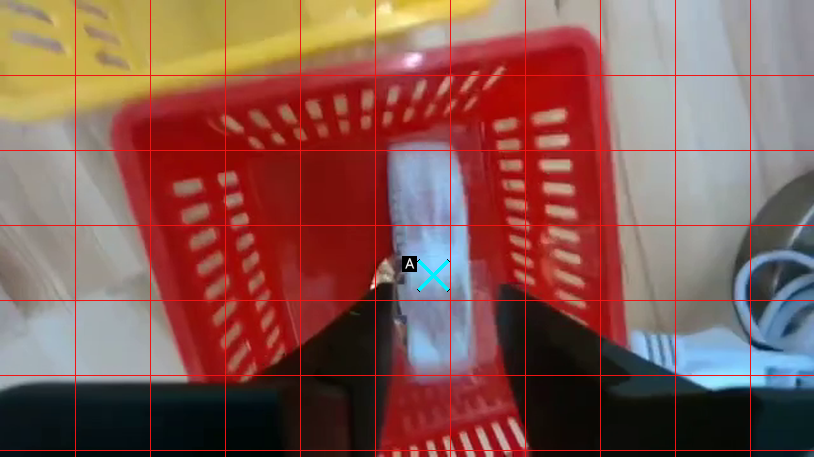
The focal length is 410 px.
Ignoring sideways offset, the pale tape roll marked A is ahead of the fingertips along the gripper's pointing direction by 0.6 inches.
